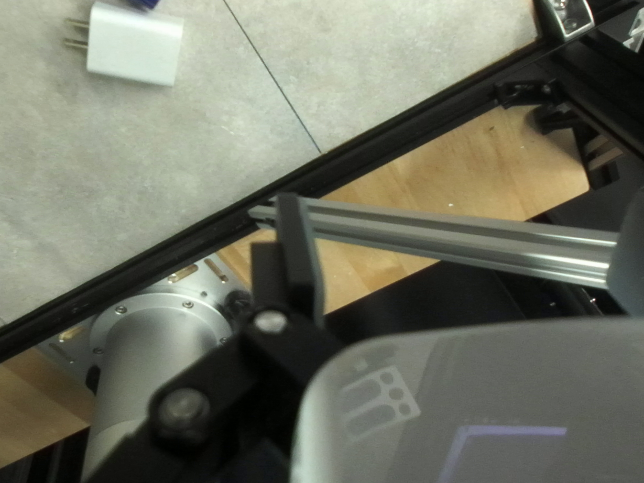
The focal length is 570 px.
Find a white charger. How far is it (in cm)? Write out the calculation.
Location: (131, 45)
Edge pixels: (116, 76), (128, 10)
Apparent size = sqrt((128 - 116)^2 + (76 - 10)^2) = 67 px
Physical size: about 3.8 cm
Depth = focal length * physical size / apparent size = 570 * 3.8 / 67 = 32.3 cm
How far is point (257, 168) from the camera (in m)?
0.41
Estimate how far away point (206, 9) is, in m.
0.34
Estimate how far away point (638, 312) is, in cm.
14.3
